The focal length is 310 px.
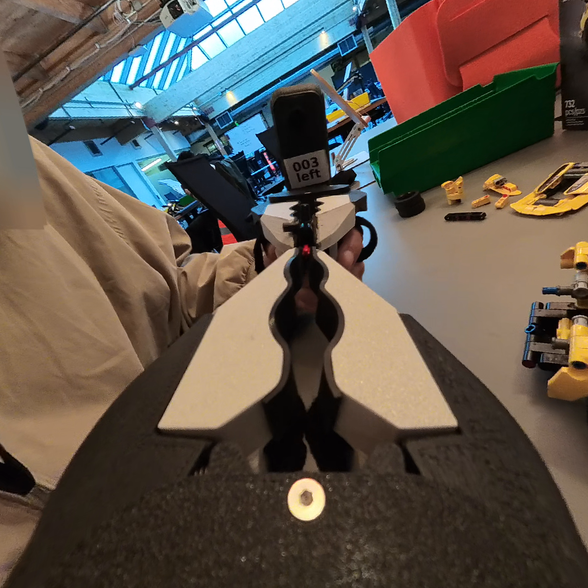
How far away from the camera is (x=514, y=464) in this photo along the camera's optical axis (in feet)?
0.184

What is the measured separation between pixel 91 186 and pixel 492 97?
0.570 meters

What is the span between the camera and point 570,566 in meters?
0.044

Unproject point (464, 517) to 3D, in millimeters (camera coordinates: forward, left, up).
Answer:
(47, -27, -34)

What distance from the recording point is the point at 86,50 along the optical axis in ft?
14.081

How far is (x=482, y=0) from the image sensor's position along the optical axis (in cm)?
55.0

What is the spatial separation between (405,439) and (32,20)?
230.48 inches

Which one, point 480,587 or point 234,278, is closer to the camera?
point 480,587

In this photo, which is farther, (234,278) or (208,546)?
(234,278)

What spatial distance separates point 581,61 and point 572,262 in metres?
0.411

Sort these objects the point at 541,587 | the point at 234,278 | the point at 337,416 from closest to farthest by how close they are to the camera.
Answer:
the point at 541,587
the point at 337,416
the point at 234,278

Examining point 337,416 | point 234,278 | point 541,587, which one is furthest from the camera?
point 234,278

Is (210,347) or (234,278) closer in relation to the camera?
(210,347)

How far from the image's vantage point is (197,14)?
3.941 metres

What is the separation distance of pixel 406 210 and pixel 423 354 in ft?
1.487

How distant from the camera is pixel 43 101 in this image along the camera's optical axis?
4653 millimetres

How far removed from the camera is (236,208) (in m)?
1.396

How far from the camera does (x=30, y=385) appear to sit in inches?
9.54

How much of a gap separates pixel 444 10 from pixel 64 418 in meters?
0.842

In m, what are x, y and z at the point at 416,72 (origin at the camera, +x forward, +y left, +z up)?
(0.682, -0.287, 0.514)

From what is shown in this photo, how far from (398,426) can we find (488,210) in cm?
42.4

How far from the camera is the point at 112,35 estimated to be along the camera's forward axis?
4.134 metres

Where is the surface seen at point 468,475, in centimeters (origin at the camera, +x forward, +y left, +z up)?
(5.5, -3.2, -3.3)
